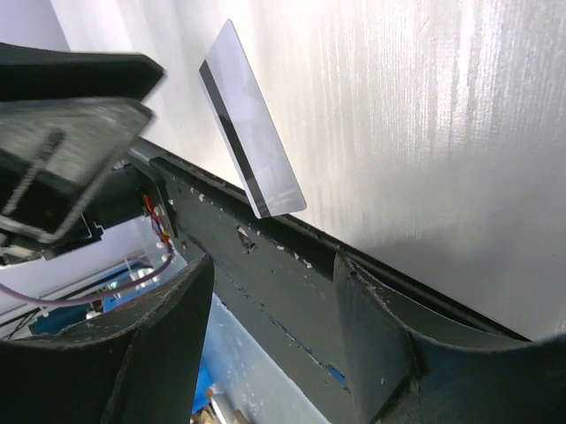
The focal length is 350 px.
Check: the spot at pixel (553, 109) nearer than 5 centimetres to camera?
no
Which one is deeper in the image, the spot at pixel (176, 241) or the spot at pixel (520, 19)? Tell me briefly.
The spot at pixel (176, 241), by depth.
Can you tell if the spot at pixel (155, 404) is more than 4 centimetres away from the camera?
yes
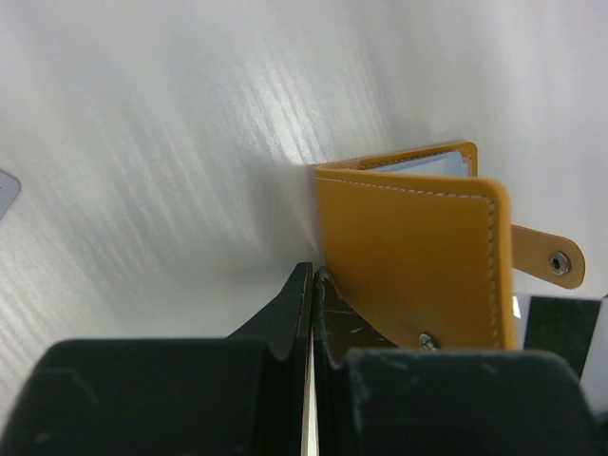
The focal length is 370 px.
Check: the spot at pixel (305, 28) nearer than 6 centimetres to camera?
no
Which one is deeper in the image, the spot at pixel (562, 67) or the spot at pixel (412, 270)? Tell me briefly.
The spot at pixel (562, 67), by depth.
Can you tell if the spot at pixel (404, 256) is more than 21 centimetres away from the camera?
no
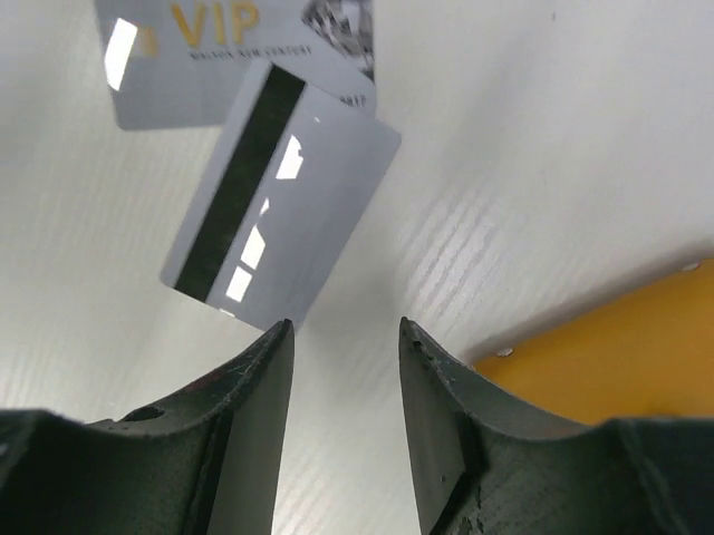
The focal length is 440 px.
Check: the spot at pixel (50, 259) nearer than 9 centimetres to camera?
no
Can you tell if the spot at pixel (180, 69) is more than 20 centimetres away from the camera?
no
